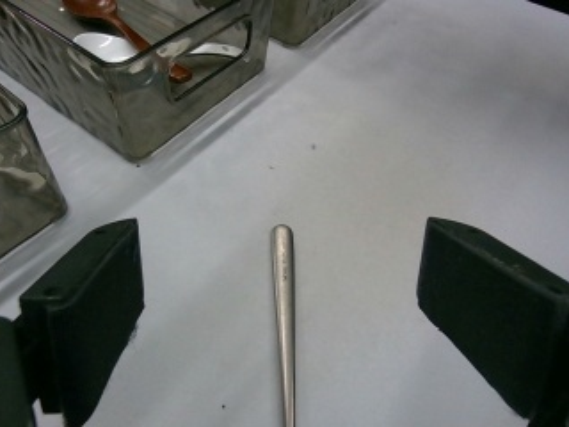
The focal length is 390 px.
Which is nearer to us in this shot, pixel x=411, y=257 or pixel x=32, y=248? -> pixel x=32, y=248
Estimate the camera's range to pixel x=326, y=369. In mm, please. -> 198
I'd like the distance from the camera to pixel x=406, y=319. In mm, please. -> 221
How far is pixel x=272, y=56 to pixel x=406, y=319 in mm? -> 245
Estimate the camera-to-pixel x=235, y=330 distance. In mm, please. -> 201
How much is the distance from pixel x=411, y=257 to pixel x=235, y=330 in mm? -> 117
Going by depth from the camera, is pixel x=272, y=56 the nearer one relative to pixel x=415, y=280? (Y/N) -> N
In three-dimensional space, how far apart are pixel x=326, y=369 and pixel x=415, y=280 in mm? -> 78
